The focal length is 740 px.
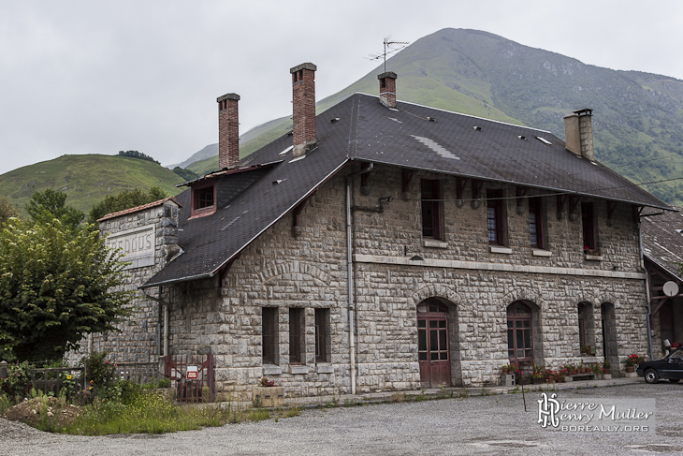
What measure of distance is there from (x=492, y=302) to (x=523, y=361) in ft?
7.39

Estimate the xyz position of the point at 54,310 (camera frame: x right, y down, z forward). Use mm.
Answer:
(-5877, 1687, 15195)

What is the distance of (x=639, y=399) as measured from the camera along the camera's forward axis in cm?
1576

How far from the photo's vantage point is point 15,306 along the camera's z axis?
1520 centimetres

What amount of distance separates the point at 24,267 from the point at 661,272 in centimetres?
1914

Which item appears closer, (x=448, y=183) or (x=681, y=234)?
(x=448, y=183)

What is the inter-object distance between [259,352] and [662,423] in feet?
27.2

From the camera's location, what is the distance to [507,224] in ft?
68.5

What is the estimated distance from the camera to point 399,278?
730 inches

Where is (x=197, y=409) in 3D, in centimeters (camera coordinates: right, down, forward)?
(-246, 311, 1269)

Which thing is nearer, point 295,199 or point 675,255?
point 295,199

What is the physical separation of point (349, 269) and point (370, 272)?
65 centimetres

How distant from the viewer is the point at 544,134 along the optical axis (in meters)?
28.0

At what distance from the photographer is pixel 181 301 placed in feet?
55.8

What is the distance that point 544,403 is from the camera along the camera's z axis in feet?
47.3

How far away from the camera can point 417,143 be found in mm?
19906

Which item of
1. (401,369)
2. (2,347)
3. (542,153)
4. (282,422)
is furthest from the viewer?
(542,153)

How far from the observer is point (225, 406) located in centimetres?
1407

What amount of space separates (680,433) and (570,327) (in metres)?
12.1

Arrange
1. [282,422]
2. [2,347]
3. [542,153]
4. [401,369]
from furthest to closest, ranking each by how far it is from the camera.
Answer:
[542,153] → [401,369] → [2,347] → [282,422]

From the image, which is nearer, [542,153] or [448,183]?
[448,183]

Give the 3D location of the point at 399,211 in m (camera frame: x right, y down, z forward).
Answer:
(1.47, -0.43, 18.89)

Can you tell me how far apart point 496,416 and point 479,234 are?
27.1ft
